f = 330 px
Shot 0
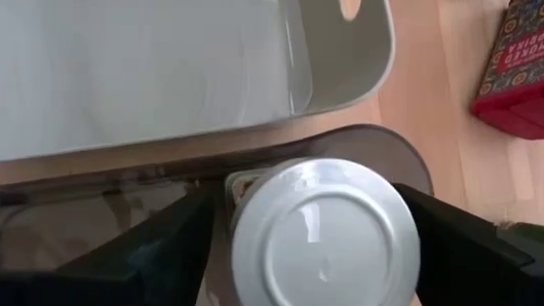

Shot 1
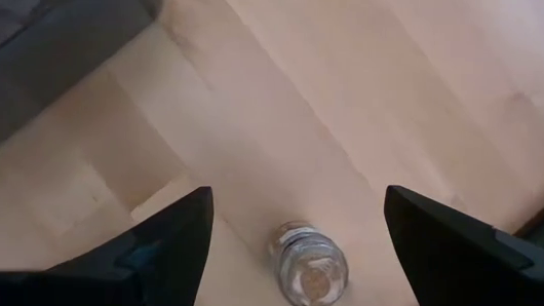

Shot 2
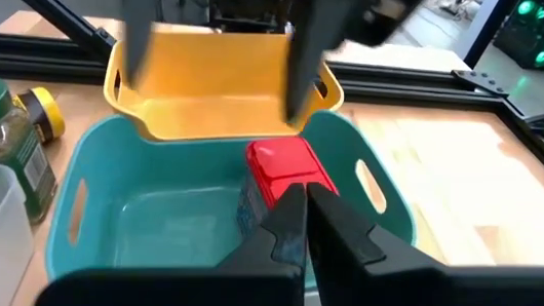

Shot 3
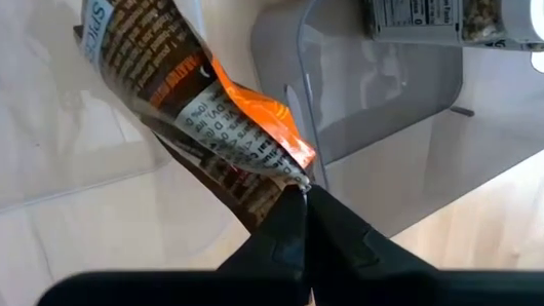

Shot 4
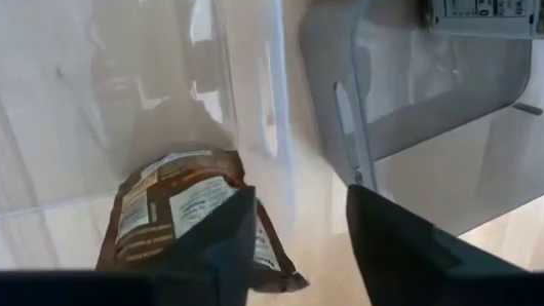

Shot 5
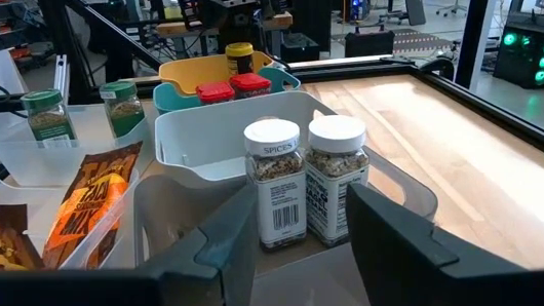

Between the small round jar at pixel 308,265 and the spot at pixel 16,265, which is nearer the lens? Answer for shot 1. Out of the spot at pixel 16,265 and the small round jar at pixel 308,265, closest to the camera is the small round jar at pixel 308,265.
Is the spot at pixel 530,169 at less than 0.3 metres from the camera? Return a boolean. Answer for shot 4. true
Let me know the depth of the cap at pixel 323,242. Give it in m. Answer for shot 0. The distance between the lens and the cap at pixel 323,242 is 0.076 metres.
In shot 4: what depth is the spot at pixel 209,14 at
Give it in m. Judging by eye, the spot at pixel 209,14 is 0.188 metres from the camera.
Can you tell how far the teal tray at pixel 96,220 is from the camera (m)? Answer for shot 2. The estimated depth of the teal tray at pixel 96,220 from the camera is 0.257 metres.
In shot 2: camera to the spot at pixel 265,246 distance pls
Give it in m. Looking through the camera, the spot at pixel 265,246 is about 0.065 metres away.
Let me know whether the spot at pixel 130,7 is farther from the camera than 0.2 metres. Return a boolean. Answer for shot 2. false
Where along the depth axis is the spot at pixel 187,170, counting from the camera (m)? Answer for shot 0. The depth of the spot at pixel 187,170 is 0.181 metres.
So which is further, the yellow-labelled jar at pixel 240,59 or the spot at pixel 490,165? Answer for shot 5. Comparing the yellow-labelled jar at pixel 240,59 with the spot at pixel 490,165, the object at greater depth is the yellow-labelled jar at pixel 240,59.
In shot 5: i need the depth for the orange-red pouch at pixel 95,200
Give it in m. In camera coordinates, the orange-red pouch at pixel 95,200 has a depth of 0.284 metres.
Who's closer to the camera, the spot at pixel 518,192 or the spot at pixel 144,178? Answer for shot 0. Between the spot at pixel 518,192 and the spot at pixel 144,178, the lens is nearest to the spot at pixel 144,178.
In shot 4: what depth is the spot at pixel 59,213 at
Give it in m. In camera coordinates, the spot at pixel 59,213 has a depth of 0.205 metres.
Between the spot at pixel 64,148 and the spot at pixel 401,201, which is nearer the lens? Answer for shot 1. When the spot at pixel 401,201 and the spot at pixel 64,148 are compared by distance to the camera, the closer is the spot at pixel 401,201.
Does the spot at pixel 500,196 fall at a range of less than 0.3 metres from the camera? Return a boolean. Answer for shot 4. true
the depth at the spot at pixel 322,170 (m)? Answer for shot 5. The camera depth at the spot at pixel 322,170 is 0.266 metres.
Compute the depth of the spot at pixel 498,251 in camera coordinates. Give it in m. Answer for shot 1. The image puts the spot at pixel 498,251 at a depth of 0.065 metres.
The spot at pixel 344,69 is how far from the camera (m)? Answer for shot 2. The z-distance from the camera to the spot at pixel 344,69 is 0.472 metres.
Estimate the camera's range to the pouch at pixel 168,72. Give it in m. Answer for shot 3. The camera sees the pouch at pixel 168,72 at a depth of 0.088 metres.
